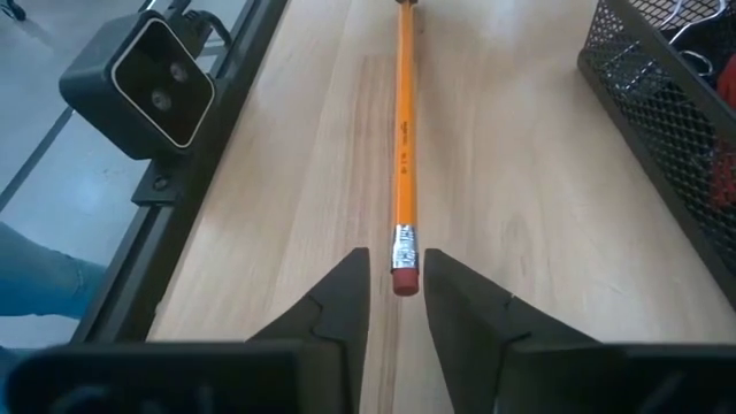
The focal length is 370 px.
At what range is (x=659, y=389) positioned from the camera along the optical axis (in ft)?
0.11

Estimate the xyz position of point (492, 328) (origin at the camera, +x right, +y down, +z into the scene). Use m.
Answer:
(0.022, 0.021, 0.064)

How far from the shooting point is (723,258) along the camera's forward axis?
0.10 m

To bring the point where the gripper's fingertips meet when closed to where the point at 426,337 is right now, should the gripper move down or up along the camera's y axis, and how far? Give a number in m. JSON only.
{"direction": "down", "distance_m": 0.023}

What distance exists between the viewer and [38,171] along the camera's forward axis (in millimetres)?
1586

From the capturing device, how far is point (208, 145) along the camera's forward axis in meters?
0.18

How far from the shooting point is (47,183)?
5.024 feet

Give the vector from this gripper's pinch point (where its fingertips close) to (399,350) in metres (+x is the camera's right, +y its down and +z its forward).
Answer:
(0.000, 0.027, 0.007)

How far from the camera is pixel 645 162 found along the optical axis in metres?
0.13

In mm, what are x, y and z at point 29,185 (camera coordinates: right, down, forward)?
(-1422, -85, 1546)

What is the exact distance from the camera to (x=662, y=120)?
0.395 feet

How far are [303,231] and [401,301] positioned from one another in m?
0.05

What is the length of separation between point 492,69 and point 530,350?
0.491 feet

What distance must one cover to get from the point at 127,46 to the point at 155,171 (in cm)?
5.6

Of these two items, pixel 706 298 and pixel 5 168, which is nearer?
pixel 706 298

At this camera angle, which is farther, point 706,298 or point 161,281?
point 161,281

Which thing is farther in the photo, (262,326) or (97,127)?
(97,127)

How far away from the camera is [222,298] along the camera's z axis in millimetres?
140

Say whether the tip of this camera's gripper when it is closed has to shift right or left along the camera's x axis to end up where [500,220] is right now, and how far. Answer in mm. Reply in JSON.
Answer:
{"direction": "right", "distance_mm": 37}

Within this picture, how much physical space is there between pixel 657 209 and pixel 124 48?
0.658 ft

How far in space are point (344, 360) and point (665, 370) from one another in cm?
3.9

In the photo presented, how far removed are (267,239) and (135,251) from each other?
6.0cm

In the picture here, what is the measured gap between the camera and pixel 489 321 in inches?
2.58

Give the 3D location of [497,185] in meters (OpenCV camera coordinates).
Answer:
(0.049, -0.008, 0.139)

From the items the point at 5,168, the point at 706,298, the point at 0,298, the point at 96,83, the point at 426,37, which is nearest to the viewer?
the point at 706,298

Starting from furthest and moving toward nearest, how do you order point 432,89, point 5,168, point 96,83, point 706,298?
point 5,168
point 432,89
point 96,83
point 706,298

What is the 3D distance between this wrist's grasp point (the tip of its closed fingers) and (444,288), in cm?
2.3
